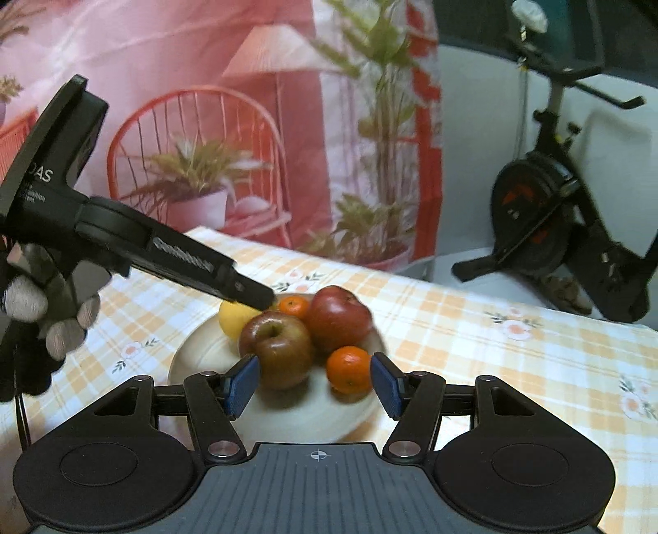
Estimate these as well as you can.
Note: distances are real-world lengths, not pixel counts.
Any idea how far the spot at pixel (413, 514) is from the spot at pixel (58, 350)? roughly 0.178m
From the camera, how far is the spot at pixel (524, 221)? roughly 0.994m
What distance separates the spot at pixel (524, 221) from the spot at pixel (395, 333)? roughly 1.058m
Say the depth of the spot at pixel (395, 333). roughly 0.310m
camera to the spot at pixel (58, 350) longer than camera to the spot at pixel (413, 514)? True or false? true
